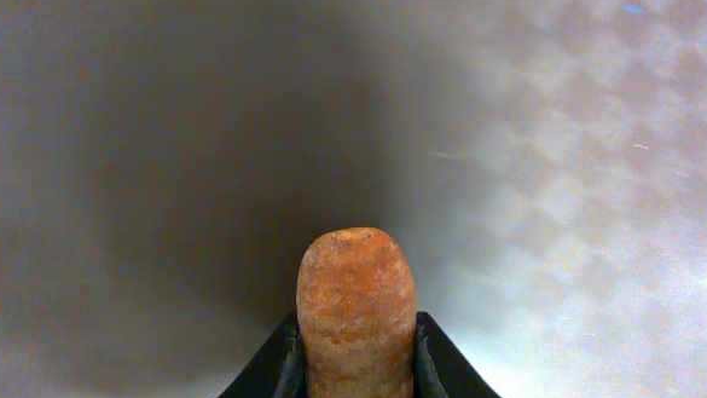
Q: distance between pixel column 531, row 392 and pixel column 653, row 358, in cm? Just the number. 4.2
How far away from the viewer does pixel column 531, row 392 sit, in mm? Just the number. 115
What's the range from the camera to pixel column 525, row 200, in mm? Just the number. 107
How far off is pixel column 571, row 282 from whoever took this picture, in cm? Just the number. 11.3
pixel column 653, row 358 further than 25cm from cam no
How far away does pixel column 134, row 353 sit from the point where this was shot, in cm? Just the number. 9.4
